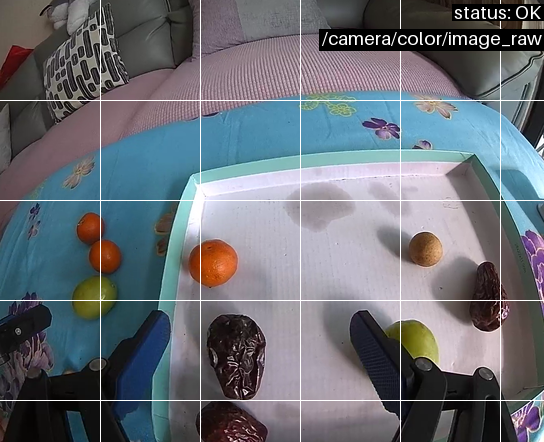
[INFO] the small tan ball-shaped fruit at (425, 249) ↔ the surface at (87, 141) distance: 66.6 cm
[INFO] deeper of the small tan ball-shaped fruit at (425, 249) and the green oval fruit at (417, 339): the small tan ball-shaped fruit
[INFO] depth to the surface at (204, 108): 39.4 cm
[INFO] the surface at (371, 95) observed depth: 31.4 cm
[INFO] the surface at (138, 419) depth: 12.5 cm
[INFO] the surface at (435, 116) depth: 27.1 cm
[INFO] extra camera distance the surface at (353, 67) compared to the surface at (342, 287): 21.4 cm
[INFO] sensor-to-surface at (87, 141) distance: 45.6 cm
